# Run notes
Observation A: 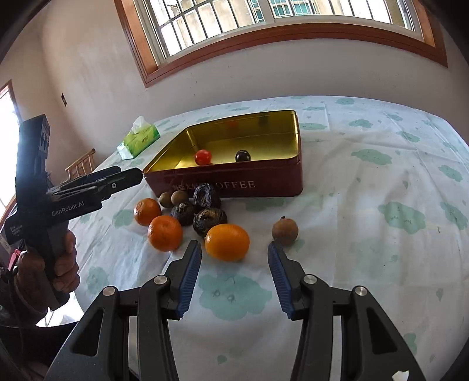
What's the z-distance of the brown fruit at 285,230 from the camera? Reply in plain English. From the viewpoint of this photo, the brown fruit at 285,230 is 154 mm away.
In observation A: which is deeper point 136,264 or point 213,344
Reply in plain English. Comparing point 136,264 with point 213,344, the object at greater depth is point 136,264.
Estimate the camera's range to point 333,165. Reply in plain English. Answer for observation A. In camera coordinates, point 333,165 has a depth of 225 mm.
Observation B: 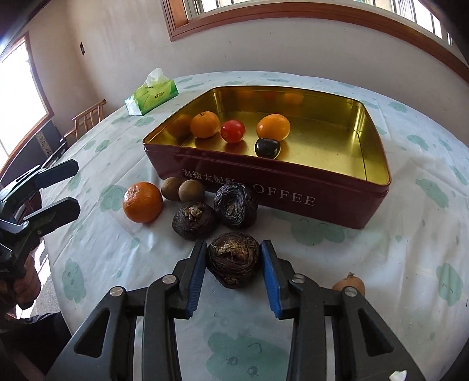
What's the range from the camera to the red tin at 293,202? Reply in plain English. In camera coordinates, the red tin at 293,202 has a depth of 137 mm.
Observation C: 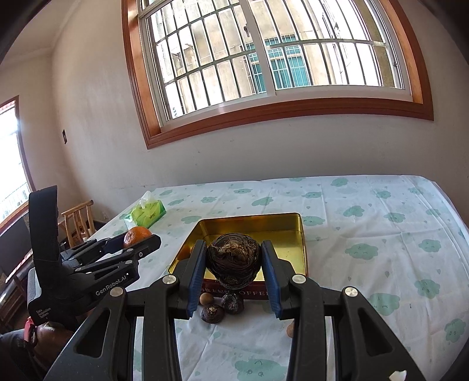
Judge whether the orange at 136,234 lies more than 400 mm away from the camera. no
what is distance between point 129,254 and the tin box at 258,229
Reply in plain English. Measured in 3D, the distance from point 129,254 to the tin box at 258,229 is 303 mm.
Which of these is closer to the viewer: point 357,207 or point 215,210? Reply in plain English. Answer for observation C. In the comparison between point 357,207 and point 215,210, the closer to the camera is point 357,207.
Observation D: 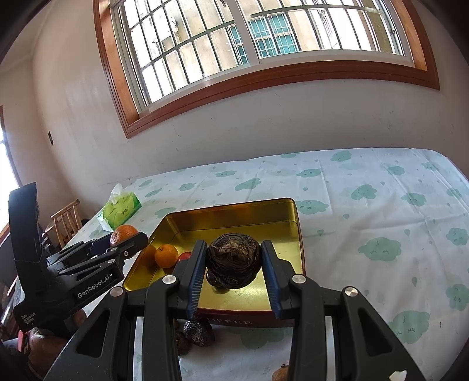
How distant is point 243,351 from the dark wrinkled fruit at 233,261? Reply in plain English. The segment joining the dark wrinkled fruit at 233,261 and point 243,351 has a length of 130 mm.
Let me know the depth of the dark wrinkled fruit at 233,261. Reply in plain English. The camera's distance to the dark wrinkled fruit at 233,261 comes out to 105 mm.
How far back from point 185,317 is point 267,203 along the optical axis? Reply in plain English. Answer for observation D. The additional distance from the camera to point 267,203, beyond point 185,317, is 215 mm.
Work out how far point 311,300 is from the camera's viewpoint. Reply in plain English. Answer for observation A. The z-distance from the camera to point 311,300 is 63 mm.
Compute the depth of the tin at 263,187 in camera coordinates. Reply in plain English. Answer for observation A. The depth at the tin at 263,187 is 210 mm.
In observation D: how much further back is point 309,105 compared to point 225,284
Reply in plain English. With point 225,284 set to zero depth, point 309,105 sits at 406 mm.
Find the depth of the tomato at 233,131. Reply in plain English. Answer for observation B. From the lens, the tomato at 233,131 is about 208 mm away.
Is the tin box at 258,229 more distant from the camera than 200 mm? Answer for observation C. yes
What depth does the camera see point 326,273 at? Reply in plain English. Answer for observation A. Point 326,273 lies at roughly 129 mm from the camera.
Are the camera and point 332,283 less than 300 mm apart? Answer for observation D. yes
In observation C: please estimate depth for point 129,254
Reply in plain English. The estimated depth of point 129,254 from the camera is 153 mm.
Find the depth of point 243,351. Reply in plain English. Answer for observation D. The estimated depth of point 243,351 from the camera is 140 mm.
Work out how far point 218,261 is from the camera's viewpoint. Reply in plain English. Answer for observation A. Point 218,261 sits 172 mm from the camera.
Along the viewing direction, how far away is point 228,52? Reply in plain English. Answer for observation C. Relative to the camera, point 228,52 sits at a depth of 763 mm.
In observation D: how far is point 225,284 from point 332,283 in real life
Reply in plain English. As the crow flies, point 332,283 to point 225,284 is 149 mm.
